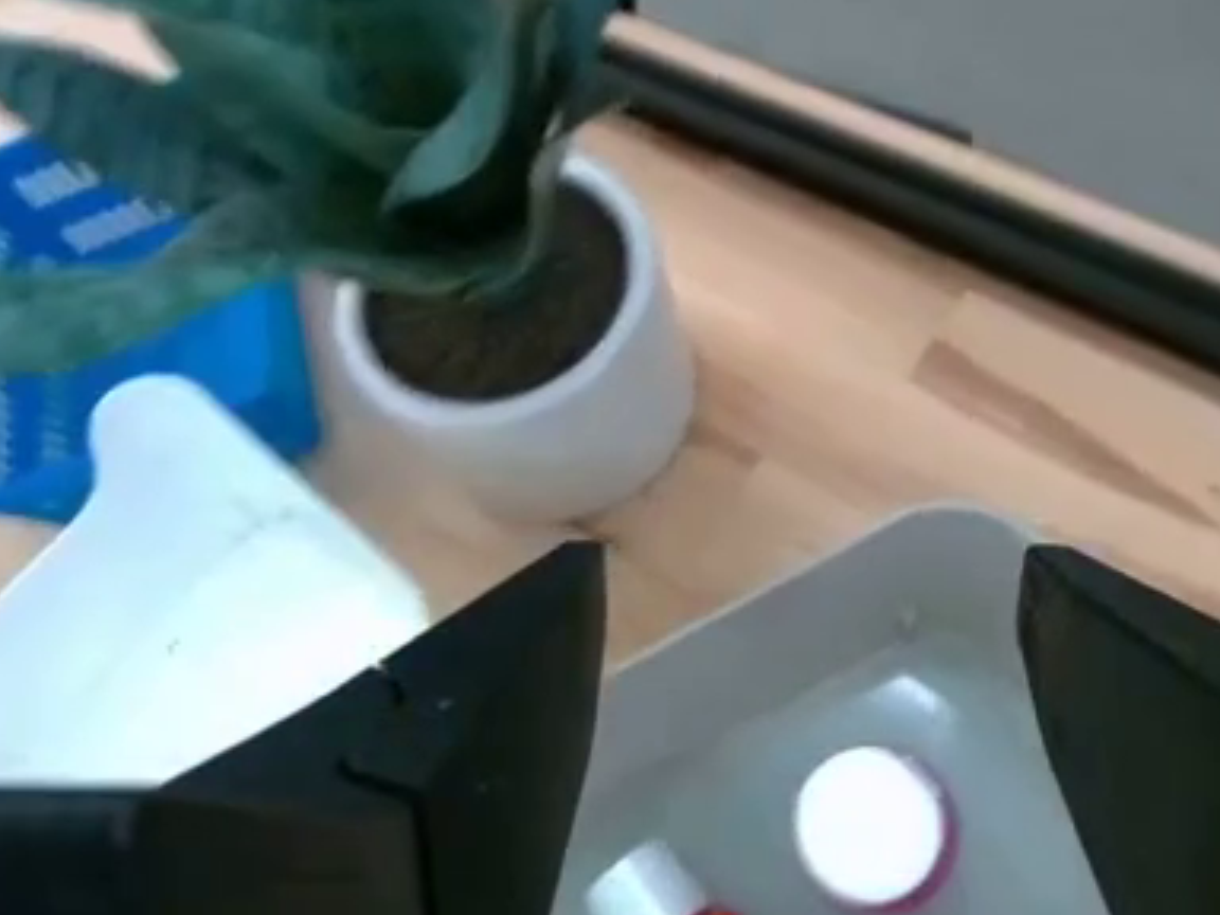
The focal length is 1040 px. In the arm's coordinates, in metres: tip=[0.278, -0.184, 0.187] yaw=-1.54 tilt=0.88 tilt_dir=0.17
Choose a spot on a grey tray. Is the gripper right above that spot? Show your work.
Grey tray: at (942, 579)
Spot straight below the gripper: (862, 759)
Error right in the picture ~ 0.022 m
Error up in the picture ~ 0.054 m
Picture right, in the arm's axes = (cos(yaw), sin(yaw)) = (cos(-1.54), sin(-1.54)) = (0.031, -1.000)
Picture up, in the arm's axes = (-sin(yaw), cos(yaw)) = (1.000, 0.031)
Move = error right * picture right + error up * picture up = 0.022 * (0.031, -1.000) + 0.054 * (1.000, 0.031) = (0.055, -0.020) m
Target = tip + move = (0.278, -0.184) + (0.055, -0.020) = (0.333, -0.204) m
Length of the move = sqrt(0.055**2 + (-0.020)**2) = 0.059 m
Lined up (within 0.02 m)? 0.059 >= 0.02, so no
